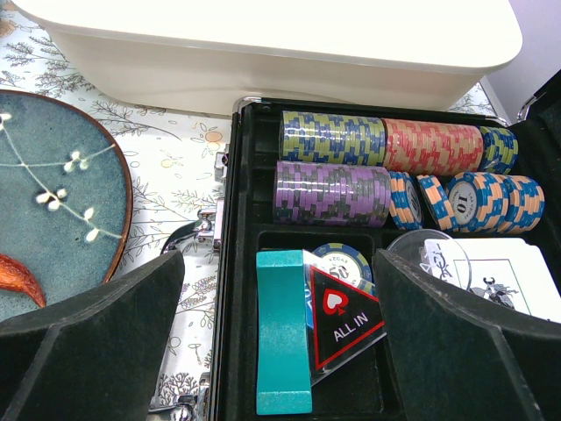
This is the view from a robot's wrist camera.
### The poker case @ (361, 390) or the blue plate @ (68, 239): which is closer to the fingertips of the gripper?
the poker case

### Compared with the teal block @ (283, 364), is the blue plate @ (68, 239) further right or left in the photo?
left

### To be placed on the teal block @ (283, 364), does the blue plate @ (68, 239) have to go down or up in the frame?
down

